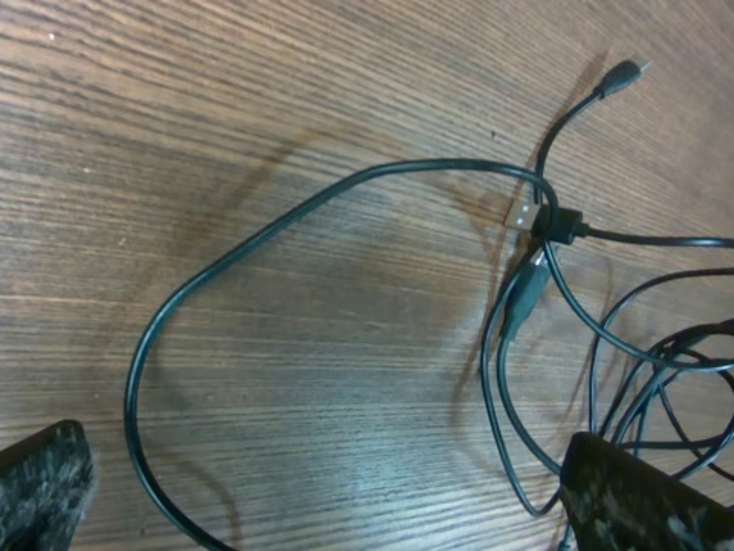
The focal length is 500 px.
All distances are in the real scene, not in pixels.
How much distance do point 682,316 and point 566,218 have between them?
184mm

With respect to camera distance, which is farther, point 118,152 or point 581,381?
point 581,381

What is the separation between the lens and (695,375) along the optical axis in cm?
38.0

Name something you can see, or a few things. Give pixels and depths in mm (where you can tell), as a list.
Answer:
- thin dark cables [302,204]
- wooden counter [43,138]: 116 mm

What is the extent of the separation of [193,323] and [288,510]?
8.6 cm

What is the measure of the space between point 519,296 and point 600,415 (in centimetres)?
13.4

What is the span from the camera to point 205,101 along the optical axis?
137 mm

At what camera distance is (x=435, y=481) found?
9.15 inches

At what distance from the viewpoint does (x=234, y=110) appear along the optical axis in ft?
0.47

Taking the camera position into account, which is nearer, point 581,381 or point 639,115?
point 639,115

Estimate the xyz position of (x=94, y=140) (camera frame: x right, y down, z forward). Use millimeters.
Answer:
(-70, -35, 123)

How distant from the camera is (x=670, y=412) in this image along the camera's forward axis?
1.183ft

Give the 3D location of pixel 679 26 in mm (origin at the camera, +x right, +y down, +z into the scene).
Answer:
(162, -129, 267)

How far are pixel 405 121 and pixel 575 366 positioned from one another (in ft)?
0.58

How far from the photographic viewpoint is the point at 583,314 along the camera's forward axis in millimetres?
246

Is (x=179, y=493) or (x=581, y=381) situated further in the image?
(x=581, y=381)

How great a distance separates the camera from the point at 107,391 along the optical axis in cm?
13.8

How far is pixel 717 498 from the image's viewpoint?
475 mm
